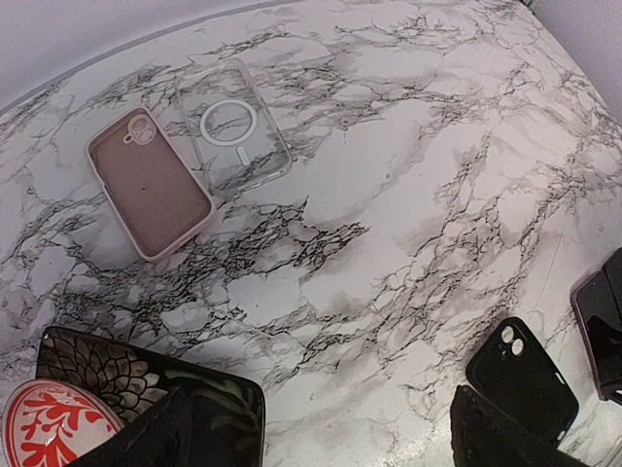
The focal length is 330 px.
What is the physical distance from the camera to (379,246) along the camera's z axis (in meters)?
0.27

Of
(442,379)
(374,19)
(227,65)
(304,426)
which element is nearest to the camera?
(304,426)

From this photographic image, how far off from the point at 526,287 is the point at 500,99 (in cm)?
23.7

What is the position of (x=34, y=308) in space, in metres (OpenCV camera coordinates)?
(-0.260, 0.063, 0.219)

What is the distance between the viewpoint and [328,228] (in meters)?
0.27

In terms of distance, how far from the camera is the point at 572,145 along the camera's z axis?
0.35m

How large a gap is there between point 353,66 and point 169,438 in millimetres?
365

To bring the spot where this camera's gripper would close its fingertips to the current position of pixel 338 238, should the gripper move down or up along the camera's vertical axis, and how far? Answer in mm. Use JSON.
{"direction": "up", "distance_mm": 54}

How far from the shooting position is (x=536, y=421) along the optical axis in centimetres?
23.6

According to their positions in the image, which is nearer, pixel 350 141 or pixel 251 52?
pixel 350 141

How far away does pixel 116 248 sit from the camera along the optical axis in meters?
0.25

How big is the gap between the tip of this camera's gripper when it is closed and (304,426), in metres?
0.16

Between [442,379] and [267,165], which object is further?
[267,165]

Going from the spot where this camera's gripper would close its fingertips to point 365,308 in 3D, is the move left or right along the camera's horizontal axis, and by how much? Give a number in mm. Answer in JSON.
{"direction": "right", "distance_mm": 38}

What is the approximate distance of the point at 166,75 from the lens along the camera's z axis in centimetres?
30.2

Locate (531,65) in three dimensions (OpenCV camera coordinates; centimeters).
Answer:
(33.4, -27.2, 38.7)

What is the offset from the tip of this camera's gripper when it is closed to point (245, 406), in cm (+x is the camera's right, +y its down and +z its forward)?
(-5.1, 6.2, 11.2)

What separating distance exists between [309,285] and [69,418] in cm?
22.6

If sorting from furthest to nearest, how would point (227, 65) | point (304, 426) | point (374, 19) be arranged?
point (374, 19) → point (227, 65) → point (304, 426)

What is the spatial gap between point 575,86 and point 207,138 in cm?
58.1

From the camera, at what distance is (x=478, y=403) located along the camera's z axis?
7.6 cm

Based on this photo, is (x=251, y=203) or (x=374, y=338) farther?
(x=251, y=203)

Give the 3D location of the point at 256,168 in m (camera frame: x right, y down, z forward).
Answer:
(-0.054, -0.062, 0.280)

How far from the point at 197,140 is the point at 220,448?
0.26m

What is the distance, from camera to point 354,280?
0.857 ft

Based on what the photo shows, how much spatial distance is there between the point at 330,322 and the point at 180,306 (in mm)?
119

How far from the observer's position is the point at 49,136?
0.27 metres
